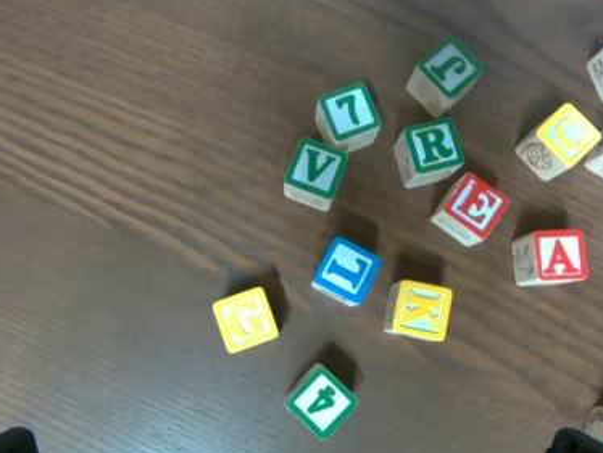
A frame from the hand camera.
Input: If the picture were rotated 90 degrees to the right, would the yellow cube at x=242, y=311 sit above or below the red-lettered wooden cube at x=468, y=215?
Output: Above.
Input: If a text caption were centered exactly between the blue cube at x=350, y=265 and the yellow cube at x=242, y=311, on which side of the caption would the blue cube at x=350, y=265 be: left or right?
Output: Right.
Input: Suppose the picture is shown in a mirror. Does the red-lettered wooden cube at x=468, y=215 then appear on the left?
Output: Yes.
